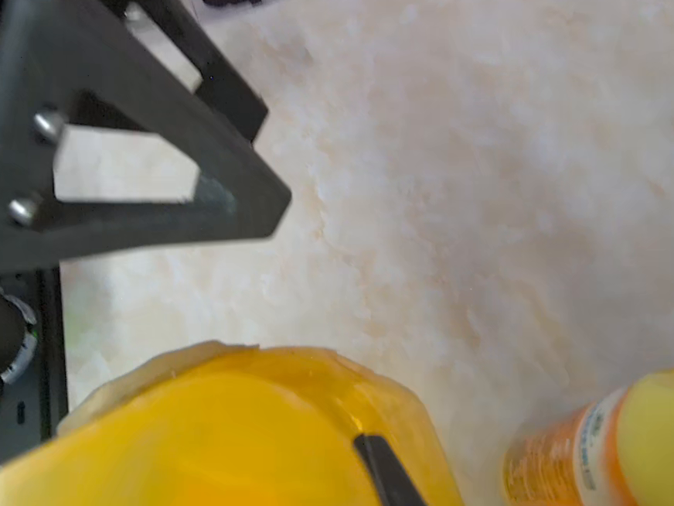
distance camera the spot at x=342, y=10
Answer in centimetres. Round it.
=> ~51 centimetres.
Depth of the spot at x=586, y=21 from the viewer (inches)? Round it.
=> ~19 inches.
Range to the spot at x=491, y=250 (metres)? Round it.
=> ~0.41 metres.
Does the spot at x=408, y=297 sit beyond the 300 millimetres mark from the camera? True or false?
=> True.
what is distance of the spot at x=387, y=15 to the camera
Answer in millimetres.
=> ~506 millimetres.
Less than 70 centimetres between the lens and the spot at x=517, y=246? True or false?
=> True.
